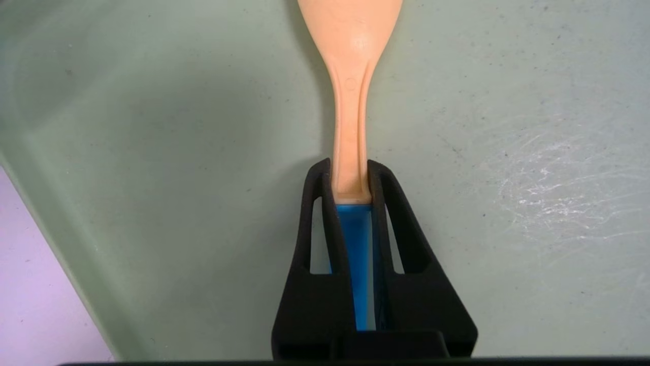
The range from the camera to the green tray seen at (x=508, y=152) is 117 mm.
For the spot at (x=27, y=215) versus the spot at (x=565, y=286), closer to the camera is the spot at (x=565, y=286).
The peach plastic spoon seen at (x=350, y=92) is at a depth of 109 mm.
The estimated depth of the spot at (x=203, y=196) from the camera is 134 mm.
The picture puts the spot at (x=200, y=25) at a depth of 128 mm.
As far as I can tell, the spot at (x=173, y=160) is 134 mm from the camera.
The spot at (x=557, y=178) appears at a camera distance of 115 mm.
